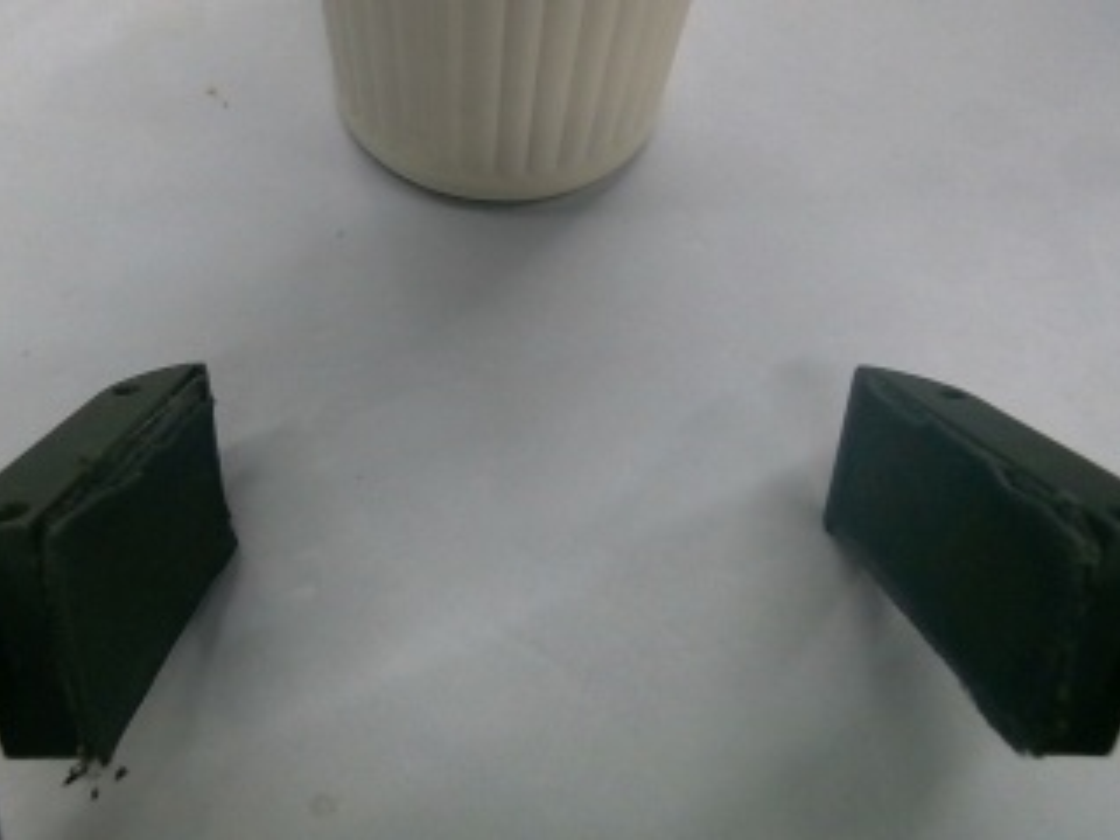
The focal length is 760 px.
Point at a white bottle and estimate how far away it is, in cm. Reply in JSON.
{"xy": [502, 92], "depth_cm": 10.4}
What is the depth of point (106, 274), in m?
0.118
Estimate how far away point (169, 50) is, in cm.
13.7
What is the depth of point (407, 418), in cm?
10.9
